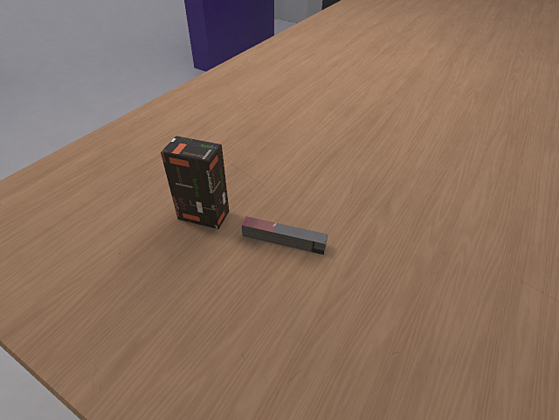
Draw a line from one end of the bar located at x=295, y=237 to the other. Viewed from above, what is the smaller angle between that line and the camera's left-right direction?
approx. 16°
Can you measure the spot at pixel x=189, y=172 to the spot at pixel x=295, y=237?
approx. 9.3 cm
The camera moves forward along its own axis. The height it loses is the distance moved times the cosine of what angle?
approx. 46°
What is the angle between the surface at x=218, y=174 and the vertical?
approx. 0°
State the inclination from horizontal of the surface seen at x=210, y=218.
approx. 90°
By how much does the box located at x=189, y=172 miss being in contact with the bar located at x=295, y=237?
approx. 2.1 cm
